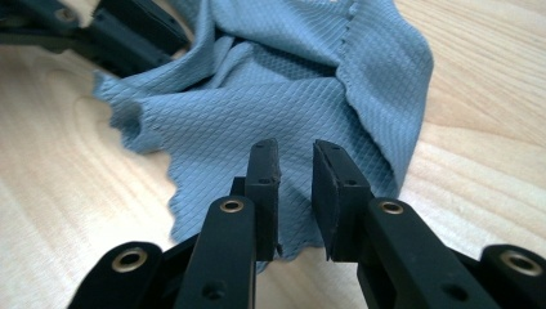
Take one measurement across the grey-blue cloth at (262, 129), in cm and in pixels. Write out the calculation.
Real size ≈ 13.0 cm
Opposite edges: (120, 129), (419, 129)
Size in pixels = 419 - 120 = 299 px
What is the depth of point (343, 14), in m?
0.140
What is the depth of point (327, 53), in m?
0.128
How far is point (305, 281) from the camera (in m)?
0.103
